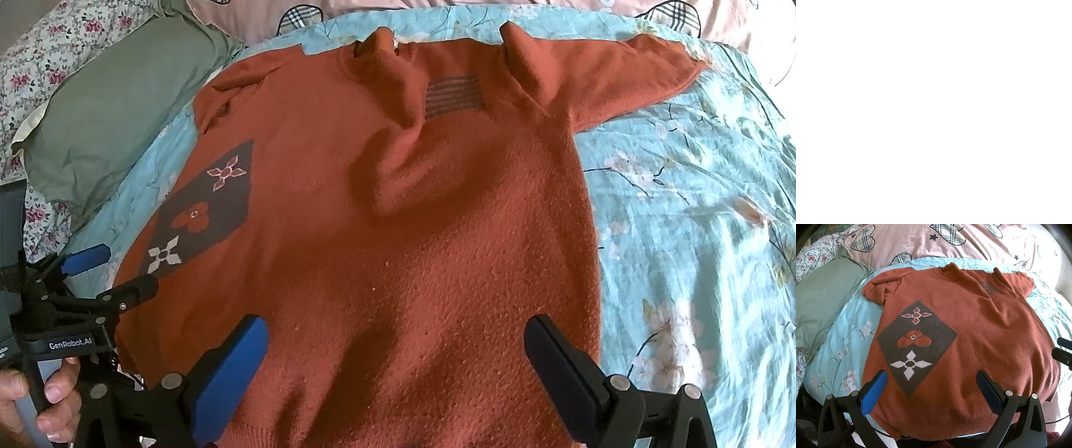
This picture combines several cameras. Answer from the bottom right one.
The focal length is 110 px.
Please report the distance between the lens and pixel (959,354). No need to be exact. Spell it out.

Seven inches

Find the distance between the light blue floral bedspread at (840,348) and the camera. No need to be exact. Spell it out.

Nine inches

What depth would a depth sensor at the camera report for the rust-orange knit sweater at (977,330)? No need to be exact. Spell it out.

Nine inches

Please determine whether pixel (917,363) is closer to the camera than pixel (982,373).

Nope

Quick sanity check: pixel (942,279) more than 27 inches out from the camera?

Nope

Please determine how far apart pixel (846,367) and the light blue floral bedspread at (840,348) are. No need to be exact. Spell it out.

Three inches

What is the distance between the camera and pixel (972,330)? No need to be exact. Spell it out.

Nine inches

